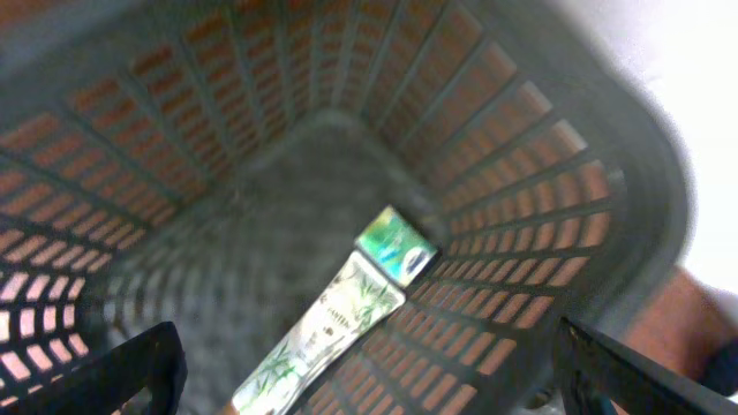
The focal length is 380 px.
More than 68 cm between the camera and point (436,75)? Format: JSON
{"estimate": false}
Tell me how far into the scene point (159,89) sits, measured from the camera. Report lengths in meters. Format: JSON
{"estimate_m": 0.235}
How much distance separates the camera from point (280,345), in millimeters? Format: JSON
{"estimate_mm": 374}
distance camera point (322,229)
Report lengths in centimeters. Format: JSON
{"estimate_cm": 41.6}
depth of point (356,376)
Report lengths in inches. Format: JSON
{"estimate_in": 13.1}
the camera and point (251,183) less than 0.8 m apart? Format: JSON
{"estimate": true}
